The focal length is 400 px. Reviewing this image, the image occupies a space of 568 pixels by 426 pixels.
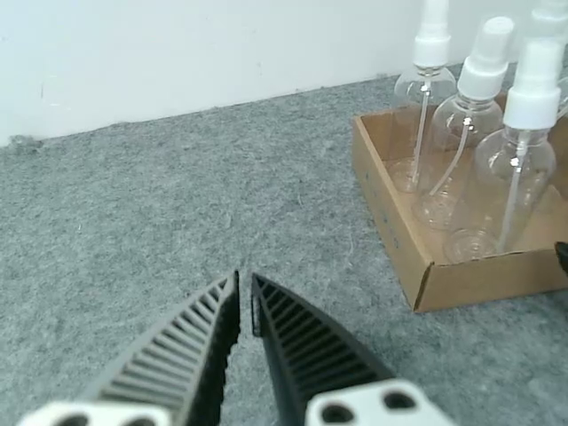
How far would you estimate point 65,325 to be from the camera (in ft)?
0.998

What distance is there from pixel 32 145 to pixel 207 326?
46.4cm

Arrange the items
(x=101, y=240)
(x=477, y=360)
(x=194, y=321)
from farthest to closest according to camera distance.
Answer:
1. (x=101, y=240)
2. (x=477, y=360)
3. (x=194, y=321)

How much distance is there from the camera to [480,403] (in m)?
0.244

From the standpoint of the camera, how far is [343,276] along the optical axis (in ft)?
1.030

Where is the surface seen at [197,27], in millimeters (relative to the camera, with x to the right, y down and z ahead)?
(-93, -205, 435)

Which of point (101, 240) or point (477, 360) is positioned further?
point (101, 240)

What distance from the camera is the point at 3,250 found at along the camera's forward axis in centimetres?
36.2

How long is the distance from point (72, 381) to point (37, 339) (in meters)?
0.049

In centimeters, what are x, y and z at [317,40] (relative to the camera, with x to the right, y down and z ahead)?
(4.0, -21.0, 47.5)

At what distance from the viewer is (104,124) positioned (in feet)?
1.608

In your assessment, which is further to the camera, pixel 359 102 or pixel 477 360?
pixel 359 102

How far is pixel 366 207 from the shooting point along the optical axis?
1.177 ft

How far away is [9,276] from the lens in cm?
34.1

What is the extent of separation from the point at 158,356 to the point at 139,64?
44.0 centimetres

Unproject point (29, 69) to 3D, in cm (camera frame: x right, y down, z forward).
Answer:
(-26.9, -15.7, 42.4)

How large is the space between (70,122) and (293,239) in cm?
31.8

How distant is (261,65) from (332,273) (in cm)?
29.1

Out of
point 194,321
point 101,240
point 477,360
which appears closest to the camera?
point 194,321

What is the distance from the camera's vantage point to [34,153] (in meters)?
0.448

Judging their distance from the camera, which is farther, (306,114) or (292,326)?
(306,114)

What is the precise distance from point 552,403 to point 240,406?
18.7 cm

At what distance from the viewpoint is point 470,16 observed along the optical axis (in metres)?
0.474
